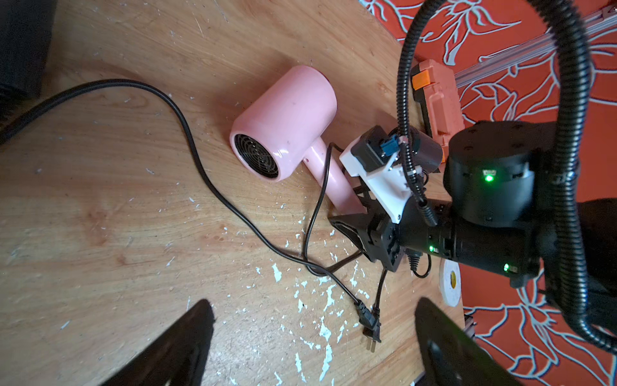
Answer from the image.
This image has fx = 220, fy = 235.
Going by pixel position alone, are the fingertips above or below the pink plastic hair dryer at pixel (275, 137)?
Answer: Below.
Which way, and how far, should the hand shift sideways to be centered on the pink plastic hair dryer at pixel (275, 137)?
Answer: 0.034 metres left.
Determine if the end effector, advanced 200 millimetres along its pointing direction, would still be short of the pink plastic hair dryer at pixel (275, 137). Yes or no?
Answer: No.
